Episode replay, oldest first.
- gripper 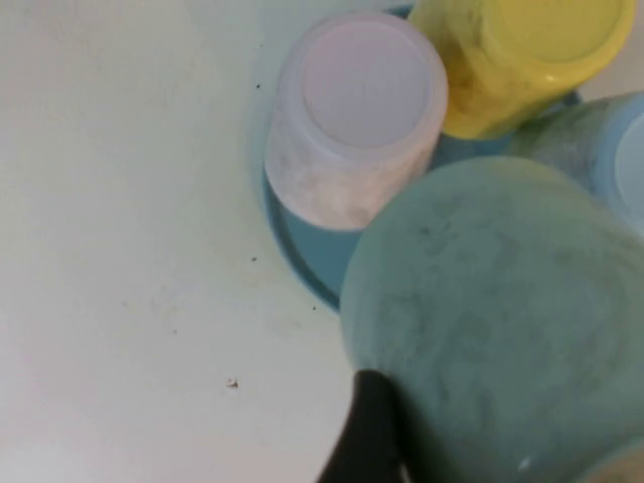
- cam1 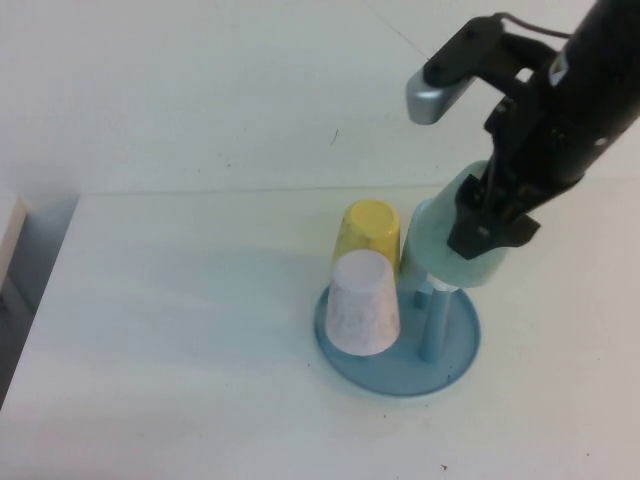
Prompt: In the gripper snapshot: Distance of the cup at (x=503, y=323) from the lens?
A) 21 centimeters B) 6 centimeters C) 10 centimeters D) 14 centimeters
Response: C

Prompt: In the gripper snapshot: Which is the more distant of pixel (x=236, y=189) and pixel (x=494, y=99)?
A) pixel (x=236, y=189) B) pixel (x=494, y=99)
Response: A

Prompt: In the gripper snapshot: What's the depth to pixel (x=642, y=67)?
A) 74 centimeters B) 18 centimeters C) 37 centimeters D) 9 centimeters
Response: C

